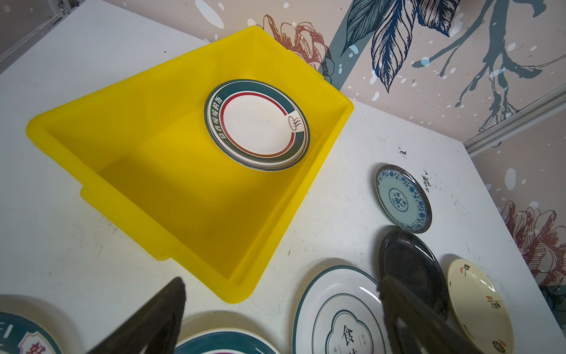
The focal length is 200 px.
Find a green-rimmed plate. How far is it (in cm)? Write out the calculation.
Position in the image: (256, 122)
Opposite edges: (209, 95), (304, 154)
Size in pixels = √((304 - 209)² + (154 - 95)²) = 112 px
Real size ≈ 19.3 cm
Depth = focal length × real size / size in pixels = 200 × 19.3 / 112 = 34.5 cm
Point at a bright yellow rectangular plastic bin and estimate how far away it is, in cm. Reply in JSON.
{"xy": [207, 211], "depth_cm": 28.6}
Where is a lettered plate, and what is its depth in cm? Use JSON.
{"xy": [478, 305], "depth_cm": 39.2}
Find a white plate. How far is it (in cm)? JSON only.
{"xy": [339, 317], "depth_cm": 28.2}
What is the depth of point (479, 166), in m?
0.710
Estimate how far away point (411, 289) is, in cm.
34.9
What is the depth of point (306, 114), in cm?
44.0
